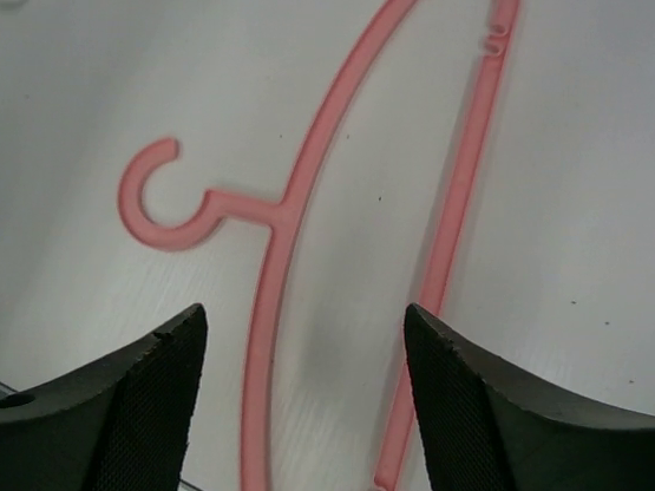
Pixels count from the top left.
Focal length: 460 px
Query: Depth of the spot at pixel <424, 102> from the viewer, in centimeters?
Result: about 30.2 centimeters
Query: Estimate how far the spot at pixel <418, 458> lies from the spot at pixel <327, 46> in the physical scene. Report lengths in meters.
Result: about 0.269 meters
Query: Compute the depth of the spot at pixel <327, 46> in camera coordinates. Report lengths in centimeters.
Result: about 31.8 centimeters
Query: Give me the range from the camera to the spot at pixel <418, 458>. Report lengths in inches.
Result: about 10.3 inches
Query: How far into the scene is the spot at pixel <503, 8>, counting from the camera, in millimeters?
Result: about 303 millimeters
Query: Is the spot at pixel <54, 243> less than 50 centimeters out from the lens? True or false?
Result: true
